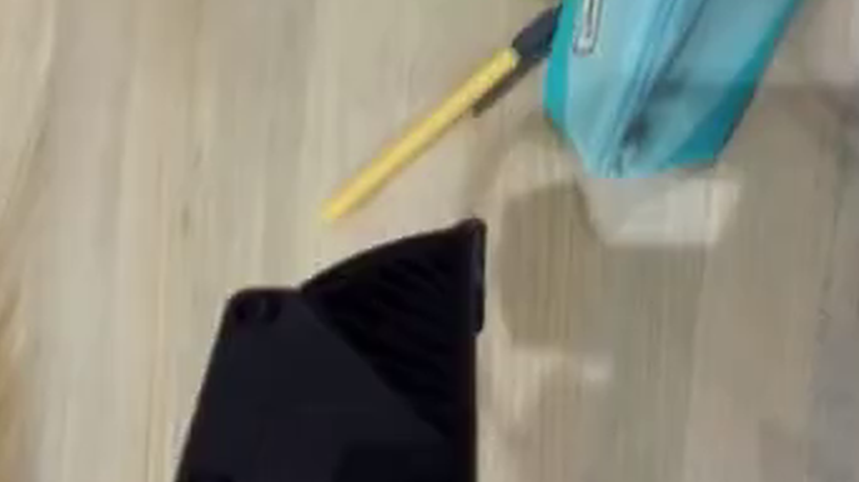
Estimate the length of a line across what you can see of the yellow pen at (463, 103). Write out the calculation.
Actual size ≈ 13.4 cm
Edges: (327, 222), (556, 23)
Size in pixels = √((556 − 327)² + (222 − 23)²) = 303 px
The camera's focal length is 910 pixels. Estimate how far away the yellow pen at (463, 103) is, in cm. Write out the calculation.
Depth = focal length × actual size / size in pixels = 910 × 13.4 / 303 = 40.2 cm
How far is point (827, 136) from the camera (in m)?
0.362
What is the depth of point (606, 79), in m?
0.314
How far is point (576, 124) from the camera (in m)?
0.352
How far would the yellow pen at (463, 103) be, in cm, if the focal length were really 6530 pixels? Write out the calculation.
Depth = focal length × actual size / size in pixels = 6530 × 13.4 / 303 = 288.8 cm
